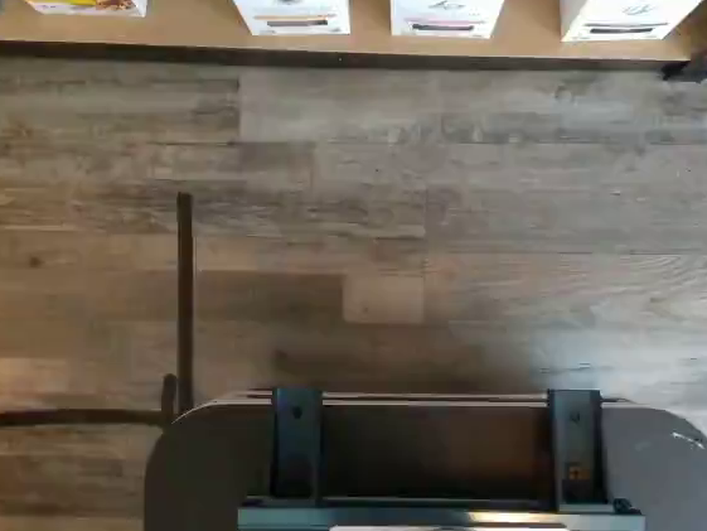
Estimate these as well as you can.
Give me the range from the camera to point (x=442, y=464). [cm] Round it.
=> 65 centimeters
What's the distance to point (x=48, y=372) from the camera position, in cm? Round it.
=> 101 centimeters
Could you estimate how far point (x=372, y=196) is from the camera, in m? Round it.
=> 1.00 meters
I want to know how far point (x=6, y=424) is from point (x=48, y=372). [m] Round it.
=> 0.09 meters
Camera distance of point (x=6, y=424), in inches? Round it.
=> 40 inches
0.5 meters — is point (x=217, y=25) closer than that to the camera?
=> no
